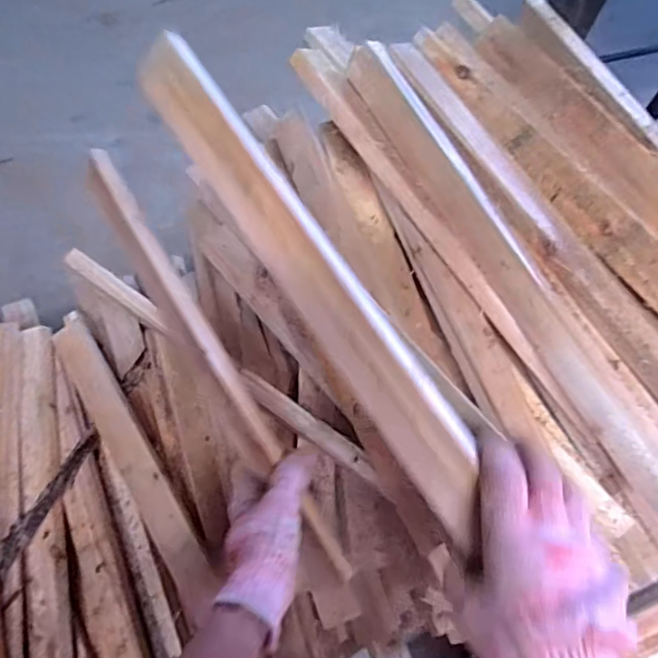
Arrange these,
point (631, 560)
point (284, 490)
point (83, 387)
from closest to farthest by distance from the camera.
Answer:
point (284, 490), point (631, 560), point (83, 387)

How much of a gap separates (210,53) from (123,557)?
178.2 centimetres

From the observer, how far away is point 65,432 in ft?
2.250

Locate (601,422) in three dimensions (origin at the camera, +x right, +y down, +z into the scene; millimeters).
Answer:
(235, 81, 468)

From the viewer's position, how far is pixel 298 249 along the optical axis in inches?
14.81

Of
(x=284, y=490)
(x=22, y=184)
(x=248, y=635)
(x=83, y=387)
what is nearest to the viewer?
(x=248, y=635)

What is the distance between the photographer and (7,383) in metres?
0.694

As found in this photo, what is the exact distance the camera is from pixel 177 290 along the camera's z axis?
53.8cm

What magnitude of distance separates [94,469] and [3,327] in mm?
234

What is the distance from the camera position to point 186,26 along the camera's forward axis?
6.017ft

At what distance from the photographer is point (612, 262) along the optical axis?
48.8cm

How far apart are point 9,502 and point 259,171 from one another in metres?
0.525

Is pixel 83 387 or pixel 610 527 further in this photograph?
pixel 83 387

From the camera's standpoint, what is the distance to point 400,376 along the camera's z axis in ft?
1.173

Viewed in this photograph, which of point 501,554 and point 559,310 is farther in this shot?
point 559,310

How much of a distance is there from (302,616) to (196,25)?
6.225 ft

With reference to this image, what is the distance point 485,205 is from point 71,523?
59.2 cm

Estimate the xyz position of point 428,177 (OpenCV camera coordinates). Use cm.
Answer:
(9.8, -14.8, 53.2)

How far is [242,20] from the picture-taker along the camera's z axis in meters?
1.912

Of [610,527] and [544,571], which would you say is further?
[610,527]

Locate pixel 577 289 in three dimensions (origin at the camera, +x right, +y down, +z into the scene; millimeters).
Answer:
(216, -35, 472)

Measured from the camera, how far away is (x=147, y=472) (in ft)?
2.093

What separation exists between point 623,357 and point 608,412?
0.159ft
